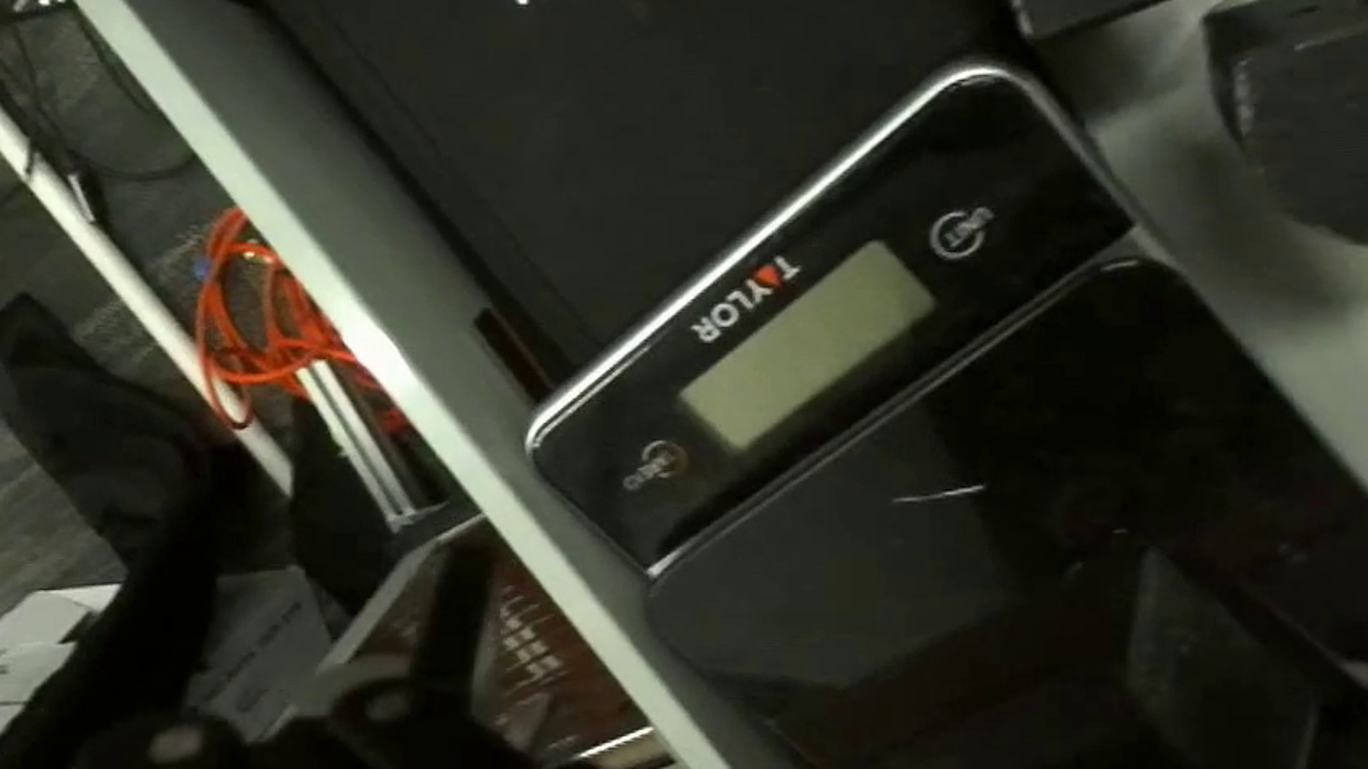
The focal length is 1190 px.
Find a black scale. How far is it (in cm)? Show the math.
Pixel: (935, 418)
Opposite edges: (761, 713), (1227, 335)
Size in the image = sqrt((1227 - 761)^2 + (713 - 335)^2) = 600 px
Actual size ≈ 14.9 cm
Distance from the camera = focal length * actual size / size in the image = 1190 * 14.9 / 600 = 29.6 cm
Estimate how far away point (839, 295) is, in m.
0.27
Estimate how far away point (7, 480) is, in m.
1.56
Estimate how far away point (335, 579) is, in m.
1.44
